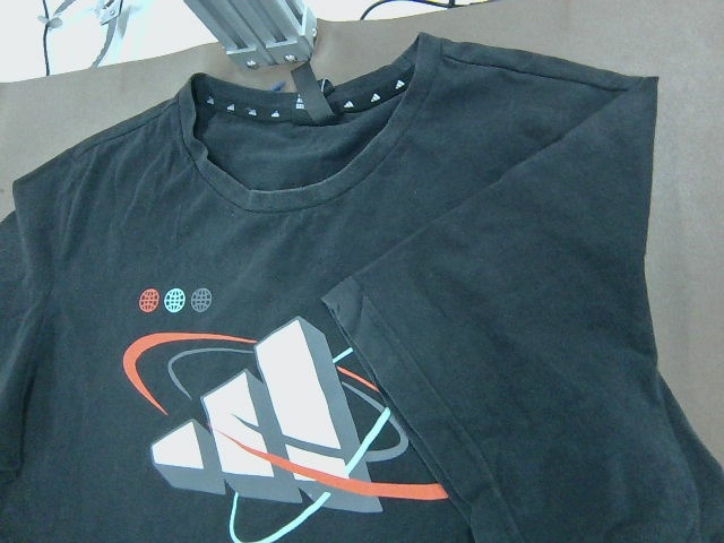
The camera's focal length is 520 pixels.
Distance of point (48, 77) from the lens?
50 cm
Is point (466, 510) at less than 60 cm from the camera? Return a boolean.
true
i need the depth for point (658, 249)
29 cm
